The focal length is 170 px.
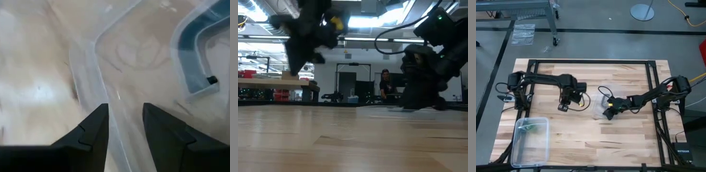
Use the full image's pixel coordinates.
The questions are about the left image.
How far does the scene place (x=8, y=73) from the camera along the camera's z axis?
25.3 centimetres

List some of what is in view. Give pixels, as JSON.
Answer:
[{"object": "clear plastic lid", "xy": [99, 90]}]

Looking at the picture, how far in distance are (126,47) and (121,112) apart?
5.0 centimetres

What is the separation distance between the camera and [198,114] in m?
0.096

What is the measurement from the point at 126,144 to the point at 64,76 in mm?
92

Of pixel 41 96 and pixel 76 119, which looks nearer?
pixel 76 119

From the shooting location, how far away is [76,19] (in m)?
0.172

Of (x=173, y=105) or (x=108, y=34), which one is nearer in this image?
(x=173, y=105)

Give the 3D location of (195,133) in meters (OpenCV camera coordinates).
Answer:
(0.032, 0.019, 0.068)

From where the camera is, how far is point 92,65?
14.9 centimetres

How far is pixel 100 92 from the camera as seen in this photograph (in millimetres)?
140

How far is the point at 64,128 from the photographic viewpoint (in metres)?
0.161

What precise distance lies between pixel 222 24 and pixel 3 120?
0.923ft

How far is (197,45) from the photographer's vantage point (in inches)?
3.97

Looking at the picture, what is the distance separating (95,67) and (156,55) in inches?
2.17

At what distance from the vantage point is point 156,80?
0.113 meters

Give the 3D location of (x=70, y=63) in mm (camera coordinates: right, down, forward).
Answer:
(-44, -22, 167)

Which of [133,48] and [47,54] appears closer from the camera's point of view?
[133,48]
